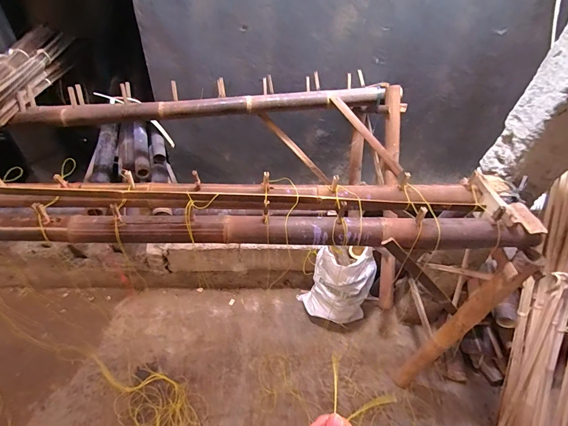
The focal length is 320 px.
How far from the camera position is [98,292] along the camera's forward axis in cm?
153.3

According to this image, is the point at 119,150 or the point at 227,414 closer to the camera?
the point at 227,414

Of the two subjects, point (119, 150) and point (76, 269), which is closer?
point (76, 269)

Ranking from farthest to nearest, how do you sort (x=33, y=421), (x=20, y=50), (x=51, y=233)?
(x=20, y=50)
(x=33, y=421)
(x=51, y=233)

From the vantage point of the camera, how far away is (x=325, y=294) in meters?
1.467

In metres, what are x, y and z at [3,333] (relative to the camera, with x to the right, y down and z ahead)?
(-1.270, 0.545, 1.333)

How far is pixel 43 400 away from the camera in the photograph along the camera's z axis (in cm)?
122.0

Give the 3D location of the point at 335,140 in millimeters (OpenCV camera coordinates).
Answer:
(257, -382, 1733)

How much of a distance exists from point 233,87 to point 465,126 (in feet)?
3.722

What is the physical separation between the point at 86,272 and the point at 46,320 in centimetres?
33.9

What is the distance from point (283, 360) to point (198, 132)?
3.777 feet

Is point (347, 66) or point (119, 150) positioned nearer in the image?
point (347, 66)

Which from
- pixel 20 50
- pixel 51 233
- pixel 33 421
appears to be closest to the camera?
pixel 51 233

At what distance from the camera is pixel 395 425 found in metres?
1.304

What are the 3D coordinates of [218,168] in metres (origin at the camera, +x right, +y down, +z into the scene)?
(-0.373, -0.250, 1.774)

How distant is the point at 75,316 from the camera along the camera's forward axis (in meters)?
1.542

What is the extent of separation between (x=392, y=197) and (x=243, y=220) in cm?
40.4

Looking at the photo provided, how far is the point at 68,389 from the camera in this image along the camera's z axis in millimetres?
1256

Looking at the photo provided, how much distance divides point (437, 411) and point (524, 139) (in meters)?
1.061

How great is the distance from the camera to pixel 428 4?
1254 millimetres

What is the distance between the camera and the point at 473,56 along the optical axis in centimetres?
140.8

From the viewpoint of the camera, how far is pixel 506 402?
4.163ft

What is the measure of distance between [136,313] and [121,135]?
942 mm
